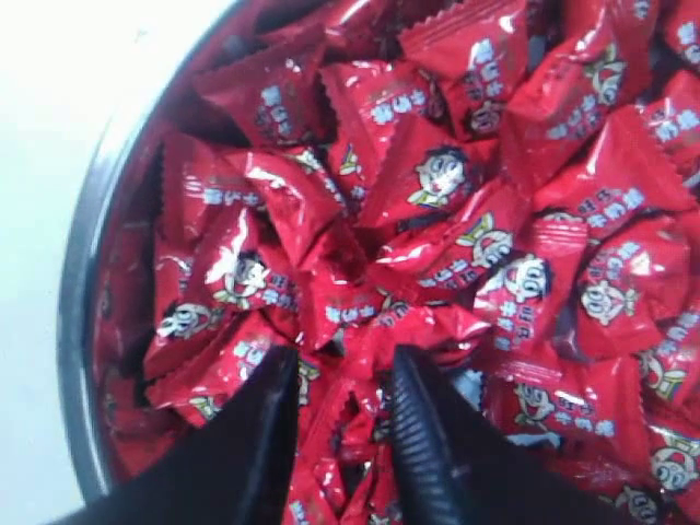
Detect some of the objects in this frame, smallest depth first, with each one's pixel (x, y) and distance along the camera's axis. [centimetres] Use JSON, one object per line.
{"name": "red candy packet", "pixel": [569, 96], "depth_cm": 12.4}
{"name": "red candy packet", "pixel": [477, 55], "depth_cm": 12.6}
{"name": "red candy packet", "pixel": [680, 27], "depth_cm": 12.8}
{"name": "red candy packet", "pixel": [300, 206], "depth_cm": 12.9}
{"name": "red candy packet", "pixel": [674, 119], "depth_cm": 13.0}
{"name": "red candy packet", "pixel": [423, 172], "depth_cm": 13.1}
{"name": "red candy packet", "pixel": [271, 93], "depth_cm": 13.1}
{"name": "red candy packet", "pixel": [625, 174], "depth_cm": 13.1}
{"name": "red candy packet", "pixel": [452, 329], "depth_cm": 13.2}
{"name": "red candy packet", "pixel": [369, 98], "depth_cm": 13.3}
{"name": "round metal bowl", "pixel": [121, 183], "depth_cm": 13.3}
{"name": "red candy packet", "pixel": [639, 278], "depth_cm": 13.4}
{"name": "red candy packet", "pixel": [671, 370], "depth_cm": 13.4}
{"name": "red candy packet", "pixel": [438, 260], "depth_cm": 13.6}
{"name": "red candy packet", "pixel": [675, 443], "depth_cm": 13.7}
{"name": "red candy packet", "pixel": [598, 406], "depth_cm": 13.7}
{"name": "red candy packet", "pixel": [198, 182], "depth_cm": 14.1}
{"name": "red candy packet", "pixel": [523, 300], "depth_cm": 14.1}
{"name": "red candy packet", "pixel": [633, 494], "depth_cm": 15.1}
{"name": "red candy packet", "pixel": [198, 388], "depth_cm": 15.2}

